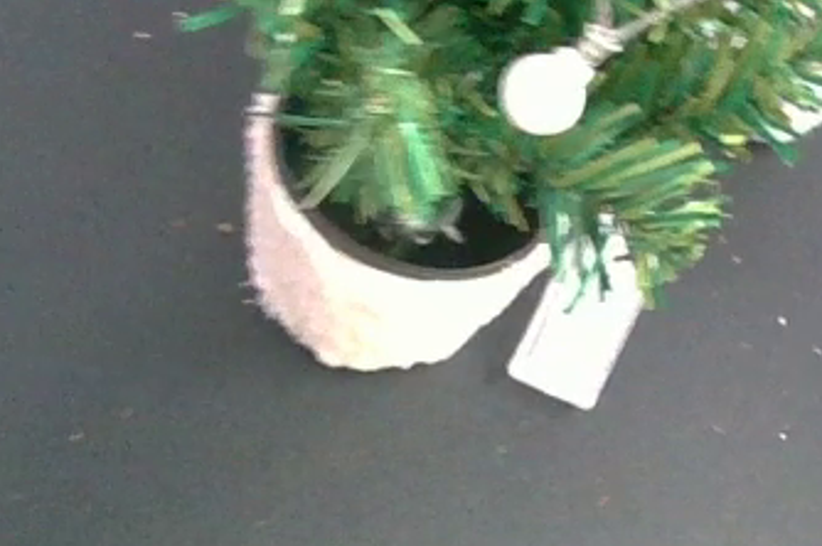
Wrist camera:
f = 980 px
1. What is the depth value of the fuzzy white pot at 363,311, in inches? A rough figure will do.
11 inches.
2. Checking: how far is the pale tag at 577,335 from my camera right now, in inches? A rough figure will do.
15 inches.
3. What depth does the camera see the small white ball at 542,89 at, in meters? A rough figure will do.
0.19 meters.
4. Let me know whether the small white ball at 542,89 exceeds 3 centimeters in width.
No.
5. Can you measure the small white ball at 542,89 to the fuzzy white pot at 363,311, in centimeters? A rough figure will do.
12 centimeters.
